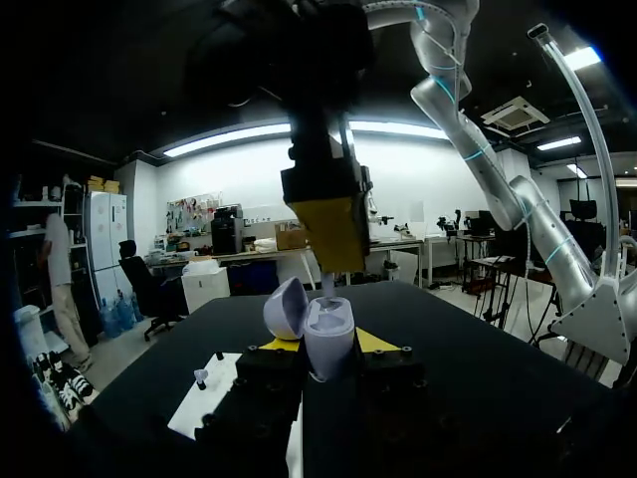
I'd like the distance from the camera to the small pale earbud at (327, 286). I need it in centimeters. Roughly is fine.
Its depth is about 10 cm.
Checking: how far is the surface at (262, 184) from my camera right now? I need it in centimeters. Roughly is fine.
Maybe 296 cm.
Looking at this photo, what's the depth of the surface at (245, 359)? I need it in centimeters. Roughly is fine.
The surface at (245, 359) sits about 7 cm away.
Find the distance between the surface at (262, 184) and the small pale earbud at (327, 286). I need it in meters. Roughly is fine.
It comes to 3.22 m.
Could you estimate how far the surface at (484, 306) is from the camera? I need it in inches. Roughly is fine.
About 74 in from the camera.
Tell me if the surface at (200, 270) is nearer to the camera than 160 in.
Yes.
